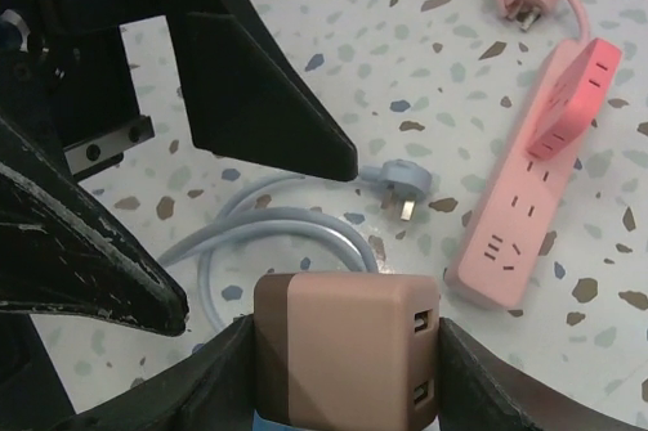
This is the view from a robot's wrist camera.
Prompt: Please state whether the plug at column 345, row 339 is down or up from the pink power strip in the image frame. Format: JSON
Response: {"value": "down"}

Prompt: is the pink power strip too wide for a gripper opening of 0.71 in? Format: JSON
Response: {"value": true}

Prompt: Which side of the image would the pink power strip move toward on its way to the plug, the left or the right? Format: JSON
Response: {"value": "left"}

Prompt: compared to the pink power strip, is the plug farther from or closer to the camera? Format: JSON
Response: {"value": "closer"}

